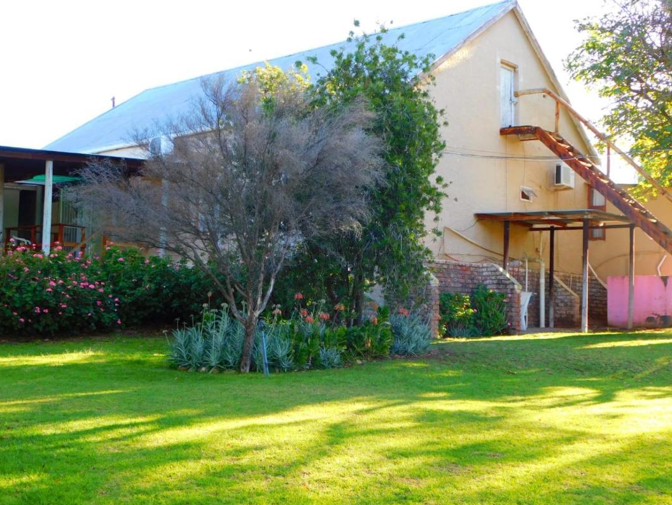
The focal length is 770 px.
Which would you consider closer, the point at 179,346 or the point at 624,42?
the point at 179,346

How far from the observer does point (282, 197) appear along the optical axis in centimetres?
1039

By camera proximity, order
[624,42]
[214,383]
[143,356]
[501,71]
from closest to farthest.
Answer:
1. [214,383]
2. [143,356]
3. [624,42]
4. [501,71]

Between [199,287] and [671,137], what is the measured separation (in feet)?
36.2

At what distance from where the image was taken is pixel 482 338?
16.2 m

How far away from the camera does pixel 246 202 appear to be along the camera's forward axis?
10.7m

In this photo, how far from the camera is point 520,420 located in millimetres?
7513

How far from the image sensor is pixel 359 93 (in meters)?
12.8

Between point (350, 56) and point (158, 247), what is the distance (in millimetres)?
5510

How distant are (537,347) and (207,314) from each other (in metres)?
6.26

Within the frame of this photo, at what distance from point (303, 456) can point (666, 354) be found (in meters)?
10.2

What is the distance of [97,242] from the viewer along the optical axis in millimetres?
19307

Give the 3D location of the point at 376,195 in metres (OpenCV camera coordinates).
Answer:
(0.68, -0.97, 12.98)

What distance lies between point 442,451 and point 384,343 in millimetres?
6659

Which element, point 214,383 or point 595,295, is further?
point 595,295

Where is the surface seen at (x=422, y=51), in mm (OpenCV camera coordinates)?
(2285, -5271, 20299)

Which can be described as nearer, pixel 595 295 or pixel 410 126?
pixel 410 126

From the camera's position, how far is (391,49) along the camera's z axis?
13.8 m

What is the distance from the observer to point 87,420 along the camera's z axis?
680 centimetres

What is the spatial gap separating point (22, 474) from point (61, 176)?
15.4 m

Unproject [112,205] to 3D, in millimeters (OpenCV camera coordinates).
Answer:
(-3066, -647, 10631)

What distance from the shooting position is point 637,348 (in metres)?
14.6

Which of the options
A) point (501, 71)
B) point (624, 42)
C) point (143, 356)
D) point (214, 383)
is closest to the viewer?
point (214, 383)
